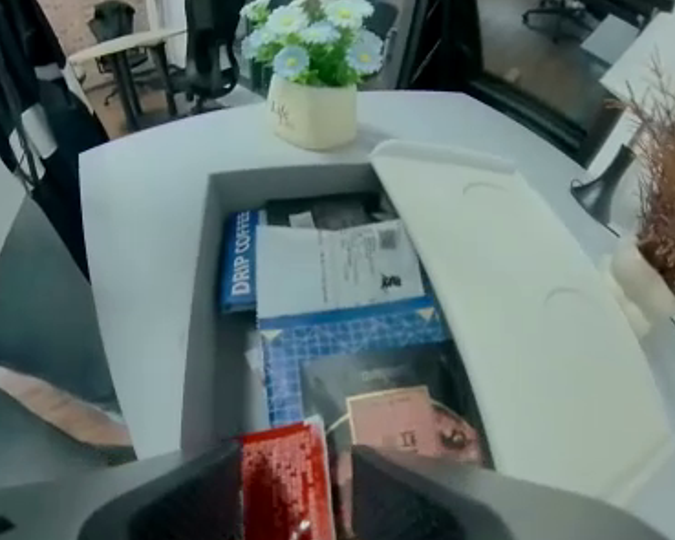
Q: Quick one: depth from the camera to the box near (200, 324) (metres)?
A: 0.127 m.
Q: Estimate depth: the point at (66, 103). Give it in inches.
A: 14.8 in.
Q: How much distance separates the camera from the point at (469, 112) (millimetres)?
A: 631 mm.
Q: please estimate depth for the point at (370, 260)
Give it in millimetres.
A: 160 mm.
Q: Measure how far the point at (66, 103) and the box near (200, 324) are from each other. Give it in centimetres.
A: 67.2 cm.
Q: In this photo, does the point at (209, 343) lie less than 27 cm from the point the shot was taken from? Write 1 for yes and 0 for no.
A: 1
